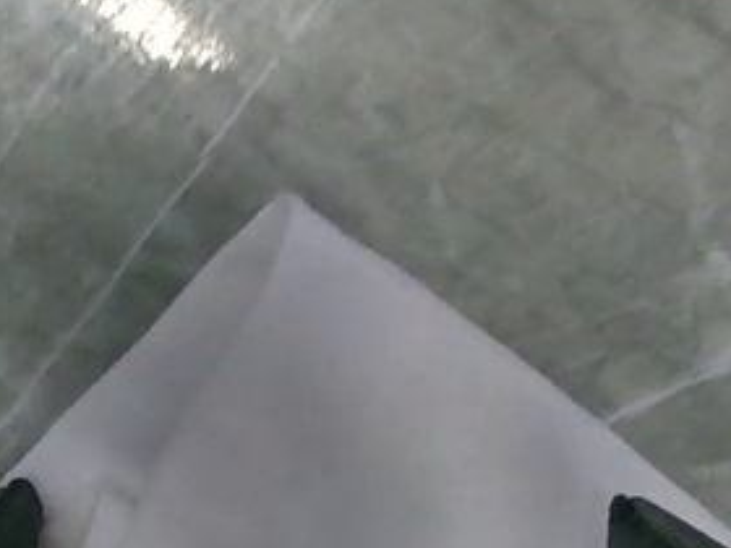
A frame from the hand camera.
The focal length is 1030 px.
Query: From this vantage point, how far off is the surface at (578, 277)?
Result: 0.162m.
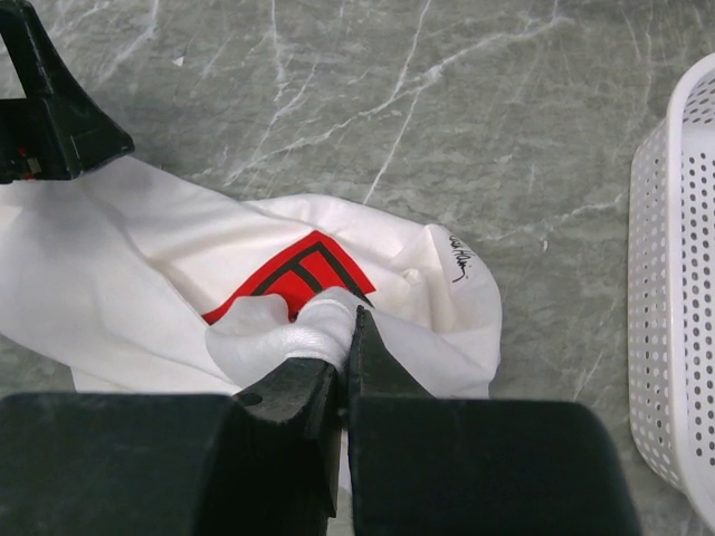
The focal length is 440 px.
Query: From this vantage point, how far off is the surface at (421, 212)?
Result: 0.377m.
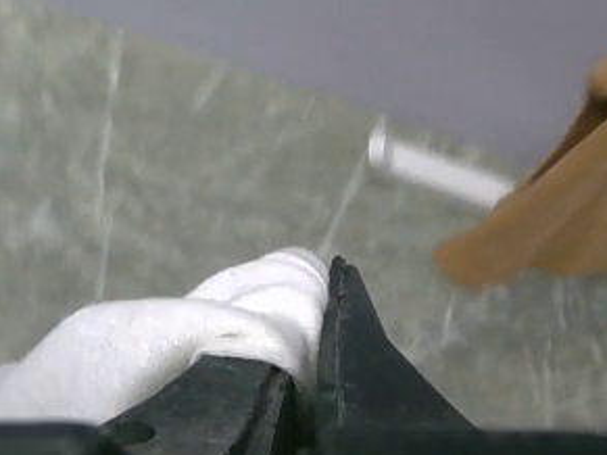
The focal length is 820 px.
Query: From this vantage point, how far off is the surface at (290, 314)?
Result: 0.115m.
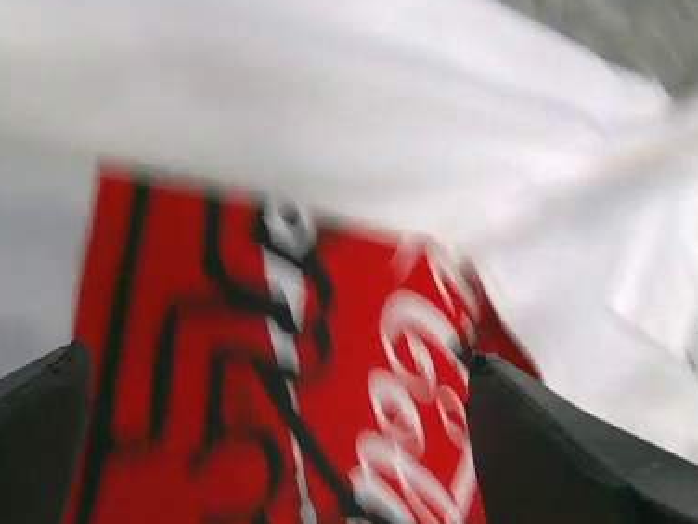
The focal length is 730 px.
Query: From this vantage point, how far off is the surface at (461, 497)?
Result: 0.318m.
